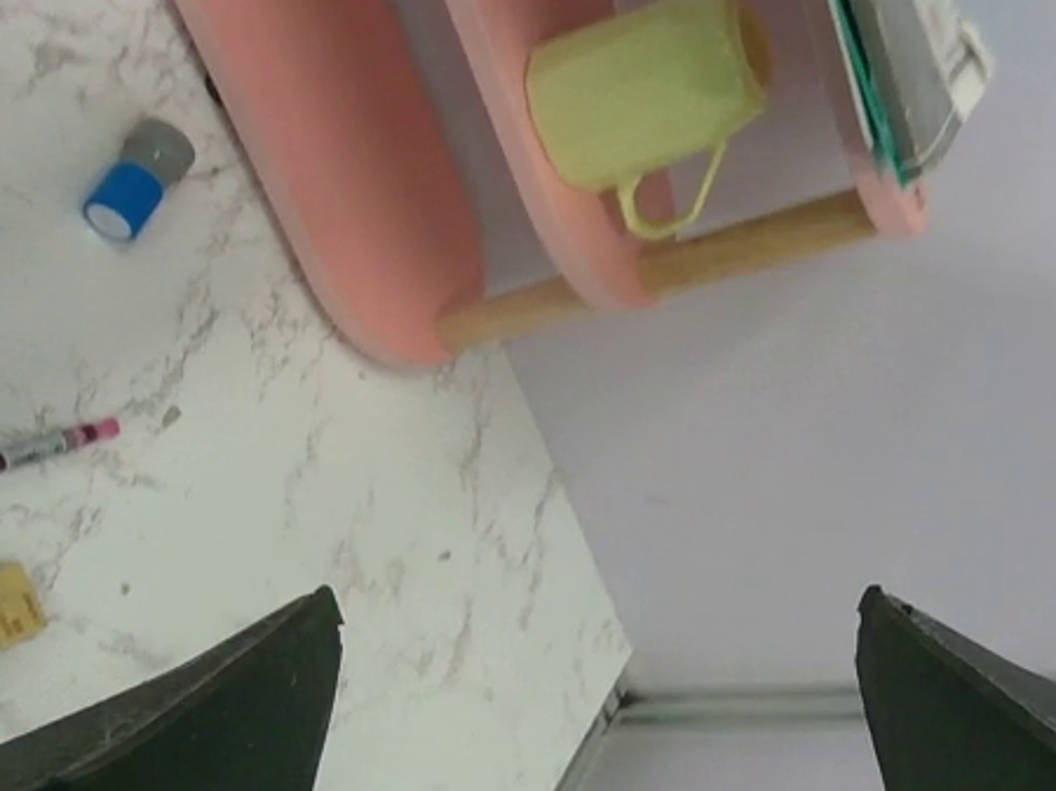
The real-world width of the yellow mug is close to 11.9 centimeters.
Measured from the camera, the yellow mug is 45.7 centimeters away.
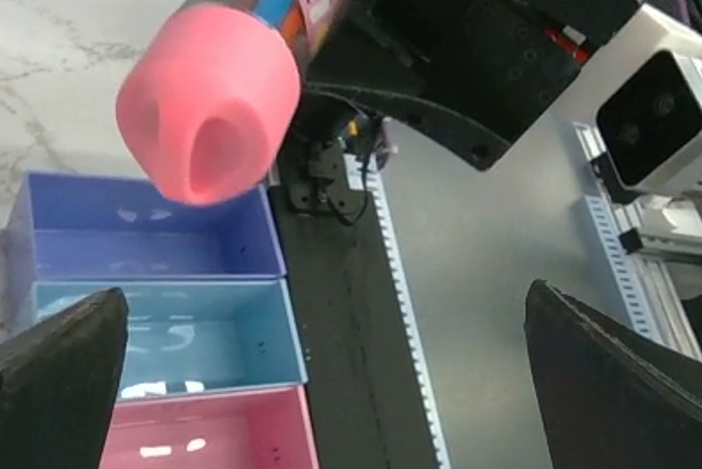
The real-world width of the pink cap is close to 4.0 centimeters.
Measured from the camera, the pink cap is 16.2 centimeters away.
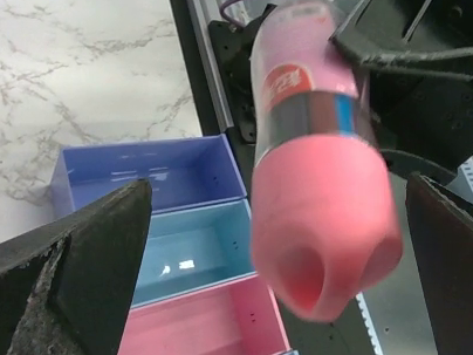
Measured from the camera, the pink cap is 11.0 centimeters away.
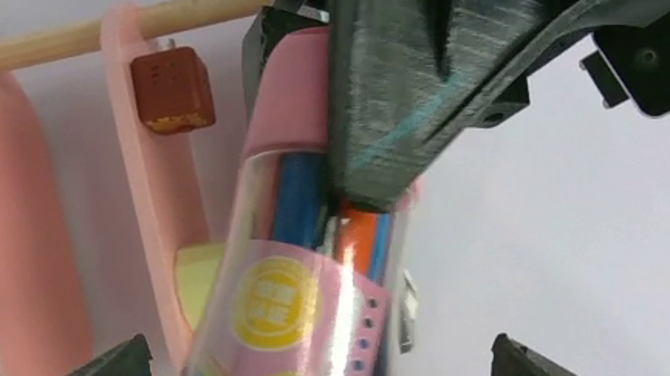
Measured from the camera, the brown cube is 51.4 centimeters away.
